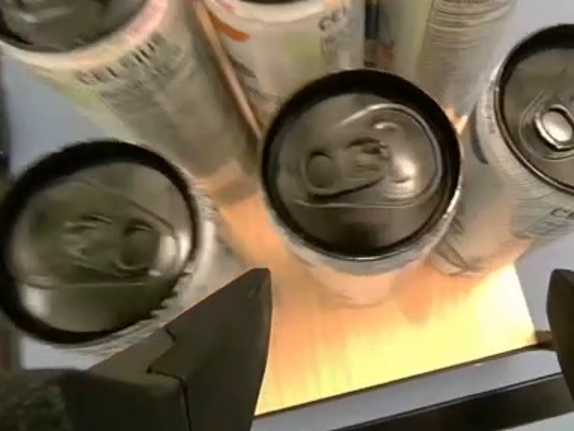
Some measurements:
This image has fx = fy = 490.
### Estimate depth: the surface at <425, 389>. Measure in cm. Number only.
28

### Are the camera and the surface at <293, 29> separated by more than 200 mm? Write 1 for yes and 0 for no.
0

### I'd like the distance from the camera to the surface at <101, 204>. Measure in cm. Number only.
13

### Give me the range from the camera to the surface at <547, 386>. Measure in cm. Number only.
13

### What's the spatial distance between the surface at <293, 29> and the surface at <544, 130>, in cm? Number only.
8

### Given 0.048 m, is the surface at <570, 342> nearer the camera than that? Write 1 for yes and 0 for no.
0

